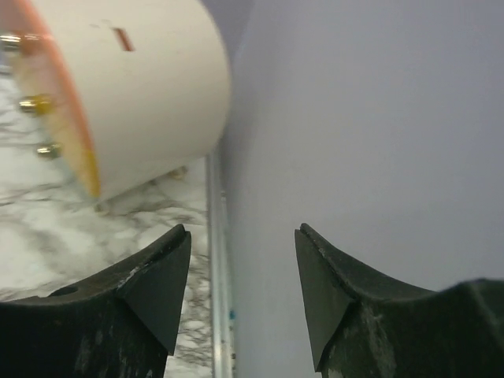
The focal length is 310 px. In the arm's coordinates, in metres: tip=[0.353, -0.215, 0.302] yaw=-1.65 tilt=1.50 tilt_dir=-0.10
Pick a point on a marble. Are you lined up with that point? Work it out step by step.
Marble: pixel (57, 242)
Where the gripper would land if lowered straight down: (173, 342)
Offset right in the picture ≈ -0.163 m
Offset up in the picture ≈ 0.107 m
Picture right, in the arm's axes = (cos(yaw), sin(yaw)) = (cos(-1.65), sin(-1.65)) = (-0.079, -0.997)
Picture up, in the arm's axes = (-sin(yaw), cos(yaw)) = (0.997, -0.079)
Move = offset right * picture right + offset up * picture up = -0.163 * (-0.079, -0.997) + 0.107 * (0.997, -0.079) = (0.120, 0.154) m
New position = tip + move = (0.353, -0.215) + (0.120, 0.154) = (0.473, -0.061) m
Distance to move = sqrt(0.120^2 + 0.154^2) = 0.195 m
Lined up (within 0.02 m)? 0.195 >= 0.02, so no
